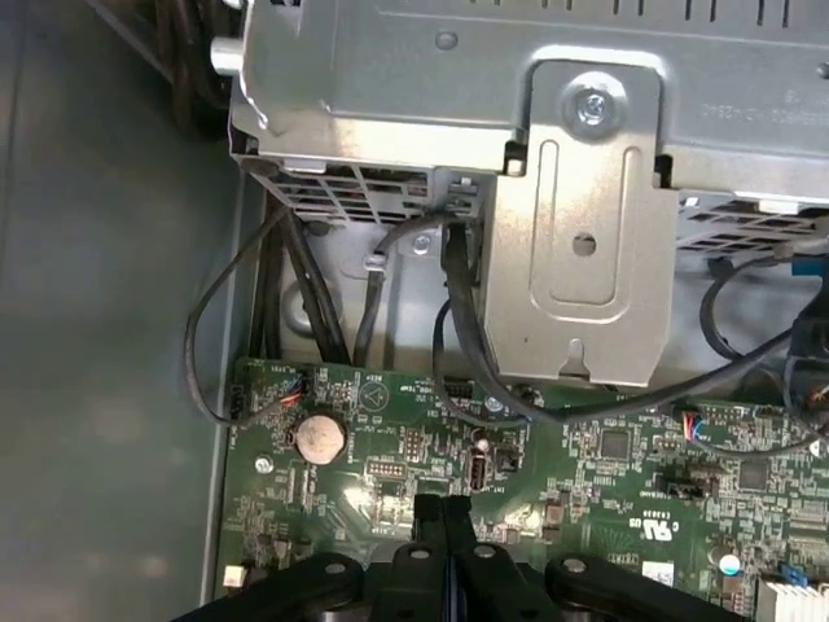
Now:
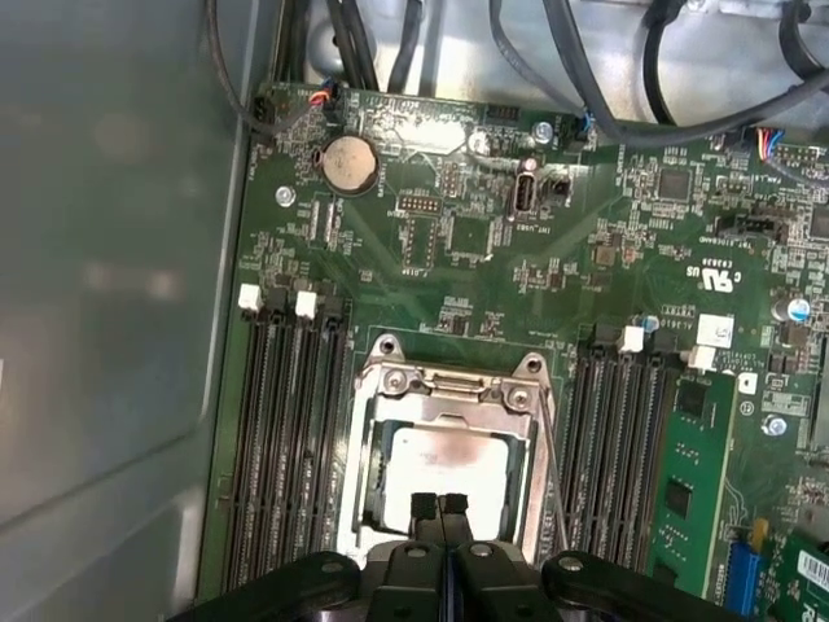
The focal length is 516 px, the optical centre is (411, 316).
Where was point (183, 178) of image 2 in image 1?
[169, 506]
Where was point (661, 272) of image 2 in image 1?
[606, 524]
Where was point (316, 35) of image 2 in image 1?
[288, 298]
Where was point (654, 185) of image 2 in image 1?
[597, 446]
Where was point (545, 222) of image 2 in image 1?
[500, 482]
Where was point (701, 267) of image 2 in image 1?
[642, 518]
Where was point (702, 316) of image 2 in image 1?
[645, 563]
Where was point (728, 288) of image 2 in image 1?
[667, 537]
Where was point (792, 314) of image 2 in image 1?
[722, 568]
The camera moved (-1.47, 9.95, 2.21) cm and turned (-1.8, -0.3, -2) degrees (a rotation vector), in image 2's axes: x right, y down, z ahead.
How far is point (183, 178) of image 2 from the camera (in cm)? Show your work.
In image 1: (169, 506)
Lens distortion: small
Corrected for the turn = (169, 506) rotated by (1.8, 0.3, 2) degrees = (169, 479)
Disparity in y = 479 − 178 = 301 px
Pixels from centre = 479 − 316 = 163 px
Depth = (focal length × move down − pixels from centre × move ahead) ÷ disparity = (516 × 9.95 − 163 × 2.21) ÷ 301 = (5134.2 − 360.23) ÷ 301 = 4773.97 ÷ 301 = 15.9 cm
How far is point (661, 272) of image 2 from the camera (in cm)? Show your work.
In image 1: (606, 524)
Lens distortion: small
Corrected for the turn = (606, 524) rotated by (1.8, 0.3, 2) degrees = (600, 512)
Disparity in y = 512 − 272 = 240 px
Pixels from centre = 512 − 316 = 196 px
Depth = (focal length × move down − pixels from centre × move ahead) ÷ disparity = (516 × 9.95 − 196 × 2.21) ÷ 240 = (5134.2 − 433.16) ÷ 240 = 4701.04 ÷ 240 = 19.6 cm
